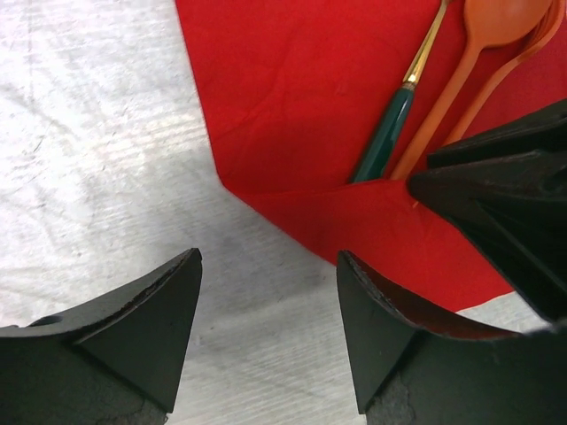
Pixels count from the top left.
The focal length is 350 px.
To put the orange spoon at pixel (494, 22) at the image centre by sliding the object itself, should it move right or left?
(A) left
(B) right
(A)

Someone who gets it wrong says the orange spoon at pixel (494, 22) is on which side of the gripper in the camera view, left or right?
(A) right
(B) left
(B)

